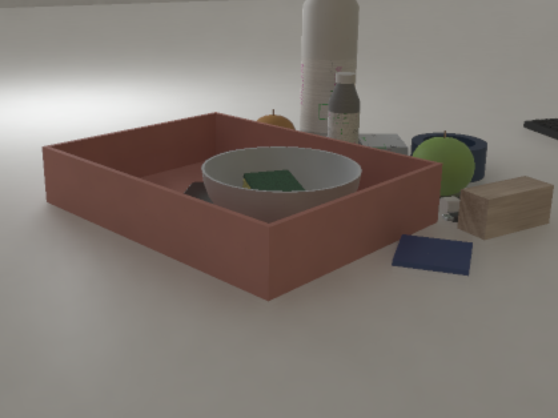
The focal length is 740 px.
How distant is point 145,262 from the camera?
780 millimetres

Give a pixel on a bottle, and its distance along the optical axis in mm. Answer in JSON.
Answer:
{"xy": [344, 109], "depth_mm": 1095}

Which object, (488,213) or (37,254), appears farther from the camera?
(488,213)

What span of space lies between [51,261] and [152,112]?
29.15 inches

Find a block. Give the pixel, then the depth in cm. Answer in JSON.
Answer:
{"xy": [505, 207], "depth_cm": 85.9}

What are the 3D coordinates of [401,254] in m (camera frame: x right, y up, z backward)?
(0.131, -0.049, -0.796)

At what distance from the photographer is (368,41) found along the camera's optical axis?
2.621m

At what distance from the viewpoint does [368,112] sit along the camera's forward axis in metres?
1.502

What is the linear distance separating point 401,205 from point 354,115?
298mm

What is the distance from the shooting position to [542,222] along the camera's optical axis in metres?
0.905

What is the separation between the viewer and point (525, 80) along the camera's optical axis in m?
1.889

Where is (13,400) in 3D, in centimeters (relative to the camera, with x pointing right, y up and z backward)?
(-19.5, -14.1, -54.4)

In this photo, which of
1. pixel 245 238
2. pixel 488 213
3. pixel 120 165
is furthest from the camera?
pixel 120 165

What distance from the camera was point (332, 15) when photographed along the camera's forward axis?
1103mm

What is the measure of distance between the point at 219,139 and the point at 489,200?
45.6cm

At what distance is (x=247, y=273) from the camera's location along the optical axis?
713 millimetres

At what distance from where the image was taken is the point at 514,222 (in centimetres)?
87.6

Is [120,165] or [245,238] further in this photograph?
[120,165]

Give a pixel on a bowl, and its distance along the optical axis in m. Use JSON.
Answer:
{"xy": [279, 159], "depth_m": 0.946}

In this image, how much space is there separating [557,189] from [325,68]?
37.9cm
